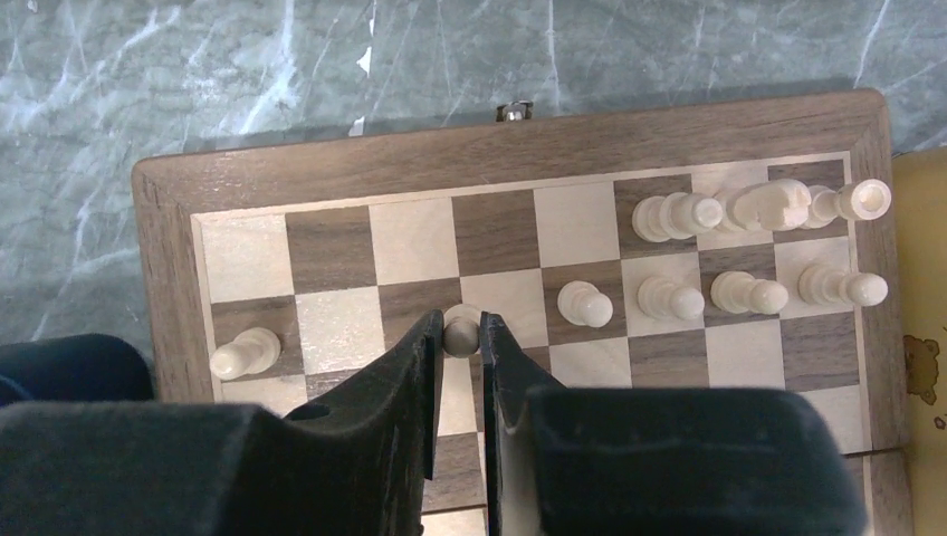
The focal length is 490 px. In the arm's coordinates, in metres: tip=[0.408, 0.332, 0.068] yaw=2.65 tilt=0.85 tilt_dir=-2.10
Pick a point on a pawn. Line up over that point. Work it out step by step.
Pawn: pixel (740, 293)
Where the gripper would land: (463, 325)
Offset right in the image: about 0.100 m
Offset up in the image: about 0.008 m
Image right, in the arm's axes = (cos(yaw), sin(yaw)) = (cos(2.65), sin(2.65)) = (-0.882, 0.472)
Image up, in the arm's axes = (-sin(yaw), cos(yaw)) = (-0.472, -0.882)
Move = offset right * image right + offset up * image up = 0.100 * (-0.882, 0.472) + 0.008 * (-0.472, -0.882) = (-0.092, 0.040) m
Goal = tip + move = (0.408, 0.332) + (-0.092, 0.040) = (0.316, 0.372) m
Distance to move = sqrt((-0.092)^2 + 0.040^2) = 0.100 m
Lined up before moving (within 0.02 m)? 0.100 >= 0.02, so no
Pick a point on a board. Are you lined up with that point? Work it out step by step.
Board: pixel (329, 237)
Where the gripper would land: (463, 325)
Offset right in the image: about -0.049 m
Offset up in the image: about 0.028 m
Image right, in the arm's axes = (cos(yaw), sin(yaw)) = (cos(2.65), sin(2.65)) = (-0.882, 0.472)
Image up, in the arm's axes = (-sin(yaw), cos(yaw)) = (-0.472, -0.882)
Move = offset right * image right + offset up * image up = -0.049 * (-0.882, 0.472) + 0.028 * (-0.472, -0.882) = (0.030, -0.048) m
Goal = tip + move = (0.408, 0.332) + (0.030, -0.048) = (0.438, 0.284) m
Distance to move = sqrt(0.030^2 + (-0.048)^2) = 0.057 m
Lined up (within 0.02 m)? 0.057 >= 0.02, so no
